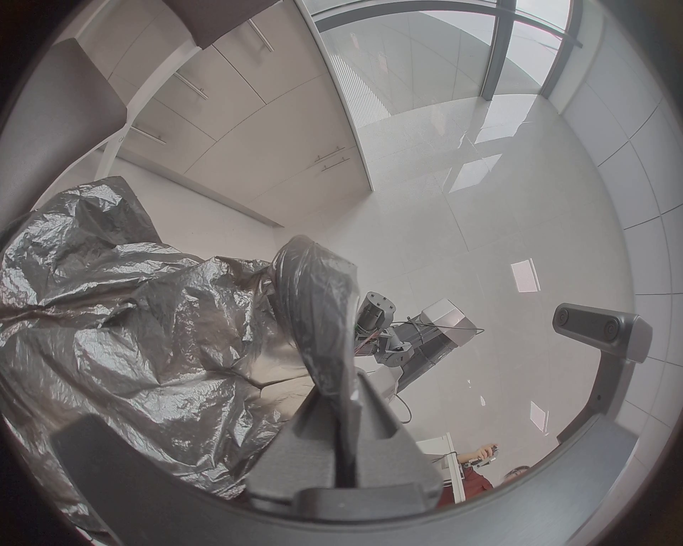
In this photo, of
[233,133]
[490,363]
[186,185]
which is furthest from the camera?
[490,363]

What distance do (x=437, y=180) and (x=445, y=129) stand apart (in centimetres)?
47.5

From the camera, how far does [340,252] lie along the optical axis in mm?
1154

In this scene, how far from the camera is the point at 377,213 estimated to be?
1111 millimetres

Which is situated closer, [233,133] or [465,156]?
[233,133]

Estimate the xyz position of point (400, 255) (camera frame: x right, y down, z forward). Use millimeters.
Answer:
(344, -109, 1062)

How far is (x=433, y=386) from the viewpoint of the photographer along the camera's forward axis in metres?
0.953

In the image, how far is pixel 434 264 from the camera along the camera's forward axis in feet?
3.301

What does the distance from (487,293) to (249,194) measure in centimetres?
143.0

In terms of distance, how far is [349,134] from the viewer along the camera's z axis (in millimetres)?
661

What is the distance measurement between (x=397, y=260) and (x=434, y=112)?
1221mm

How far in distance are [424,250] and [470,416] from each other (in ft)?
3.772

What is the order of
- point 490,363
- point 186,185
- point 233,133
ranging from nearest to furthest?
point 233,133 < point 186,185 < point 490,363

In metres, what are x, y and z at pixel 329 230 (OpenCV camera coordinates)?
(-0.082, -0.282, 1.189)

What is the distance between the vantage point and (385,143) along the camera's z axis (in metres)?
1.127

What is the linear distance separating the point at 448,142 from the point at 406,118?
0.374m

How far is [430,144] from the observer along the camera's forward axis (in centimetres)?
104.3

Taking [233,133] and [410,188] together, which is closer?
[233,133]

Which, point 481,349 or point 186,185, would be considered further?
point 481,349

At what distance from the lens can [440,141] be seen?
102.4cm

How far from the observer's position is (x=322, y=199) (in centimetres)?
109.6

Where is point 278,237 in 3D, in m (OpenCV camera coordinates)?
(-0.466, -0.266, 1.299)

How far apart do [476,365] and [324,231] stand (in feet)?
4.220
